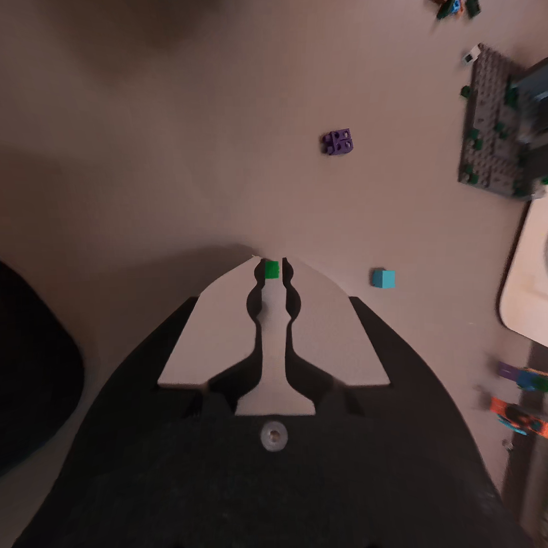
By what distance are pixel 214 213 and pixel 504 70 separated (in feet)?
1.026

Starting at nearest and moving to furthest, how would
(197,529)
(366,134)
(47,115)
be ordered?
(197,529) → (47,115) → (366,134)

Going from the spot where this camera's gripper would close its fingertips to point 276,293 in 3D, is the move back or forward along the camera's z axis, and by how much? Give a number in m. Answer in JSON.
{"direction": "forward", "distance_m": 0.028}

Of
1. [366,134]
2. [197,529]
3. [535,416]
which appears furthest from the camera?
[535,416]

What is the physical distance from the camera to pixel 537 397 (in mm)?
276

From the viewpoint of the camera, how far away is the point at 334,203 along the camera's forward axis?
0.182 meters

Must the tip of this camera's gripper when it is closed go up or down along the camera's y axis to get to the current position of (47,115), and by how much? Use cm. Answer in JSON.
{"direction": "up", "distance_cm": 7.9}

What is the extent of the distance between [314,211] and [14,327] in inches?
7.38

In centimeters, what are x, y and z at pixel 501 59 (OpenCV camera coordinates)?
(21.7, -20.5, 22.0)

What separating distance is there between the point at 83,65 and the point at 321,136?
152 millimetres

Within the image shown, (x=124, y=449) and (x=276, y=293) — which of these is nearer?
(x=124, y=449)

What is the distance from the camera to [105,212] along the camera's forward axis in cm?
13.8

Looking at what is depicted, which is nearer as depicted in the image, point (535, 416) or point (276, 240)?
point (276, 240)

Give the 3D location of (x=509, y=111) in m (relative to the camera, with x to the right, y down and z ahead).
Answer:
(0.230, -0.159, 0.224)

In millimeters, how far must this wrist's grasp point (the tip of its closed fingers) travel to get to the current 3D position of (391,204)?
125

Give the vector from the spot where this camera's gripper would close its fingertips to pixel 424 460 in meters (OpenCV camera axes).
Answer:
(0.030, 0.046, -0.098)

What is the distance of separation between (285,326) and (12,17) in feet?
0.769

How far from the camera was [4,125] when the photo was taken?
122mm

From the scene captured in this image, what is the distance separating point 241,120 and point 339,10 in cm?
11.9

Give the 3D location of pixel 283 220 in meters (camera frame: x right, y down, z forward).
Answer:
(0.007, -0.039, 0.170)

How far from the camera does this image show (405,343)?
0.247ft

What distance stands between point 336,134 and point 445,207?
12.9 centimetres

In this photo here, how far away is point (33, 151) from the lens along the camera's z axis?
126 mm

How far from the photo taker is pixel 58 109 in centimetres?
12.9

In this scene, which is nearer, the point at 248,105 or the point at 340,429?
the point at 340,429

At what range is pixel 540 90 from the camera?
0.723ft

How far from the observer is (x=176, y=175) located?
14.8 cm
